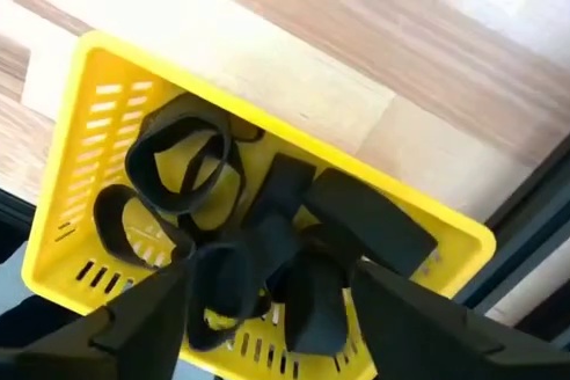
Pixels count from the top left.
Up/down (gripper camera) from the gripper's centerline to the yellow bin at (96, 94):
Up
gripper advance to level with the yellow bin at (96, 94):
1.7 in
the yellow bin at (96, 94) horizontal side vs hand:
Left
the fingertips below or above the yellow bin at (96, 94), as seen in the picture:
Below
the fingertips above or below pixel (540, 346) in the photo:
Above
